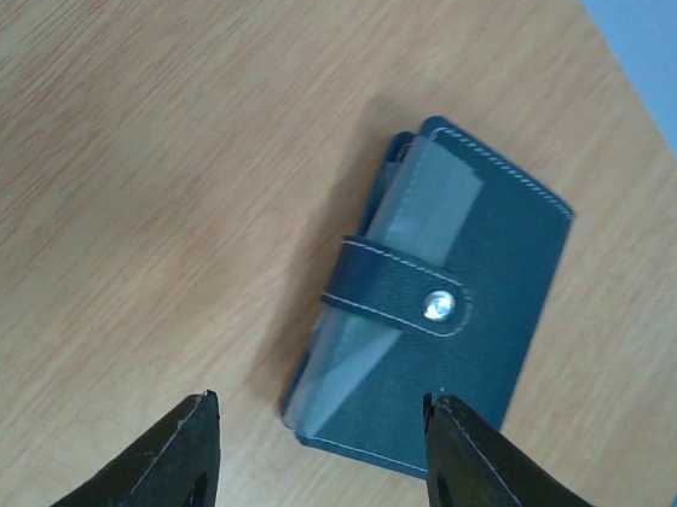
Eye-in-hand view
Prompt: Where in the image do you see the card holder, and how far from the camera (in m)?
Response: <438, 347>, 0.149 m

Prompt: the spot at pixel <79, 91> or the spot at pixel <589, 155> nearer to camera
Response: the spot at pixel <79, 91>

